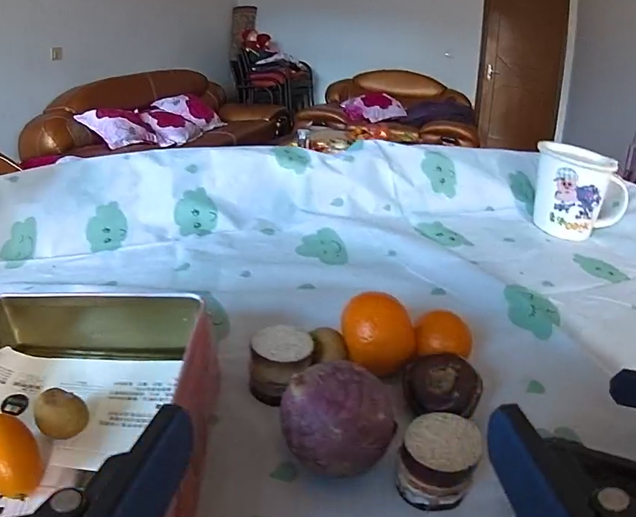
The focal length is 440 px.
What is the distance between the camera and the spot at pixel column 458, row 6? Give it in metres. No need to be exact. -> 3.67
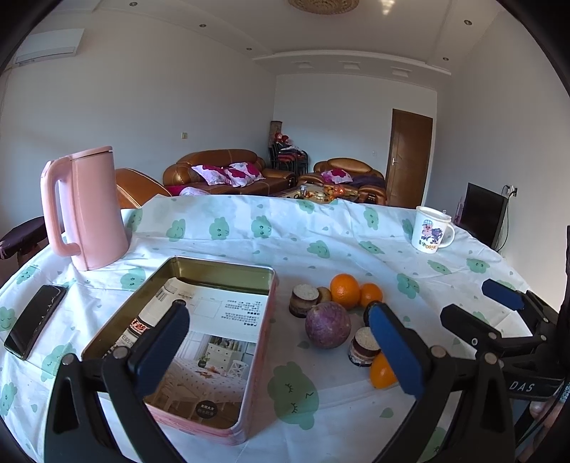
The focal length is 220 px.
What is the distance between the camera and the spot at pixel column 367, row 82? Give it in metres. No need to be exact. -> 3.26
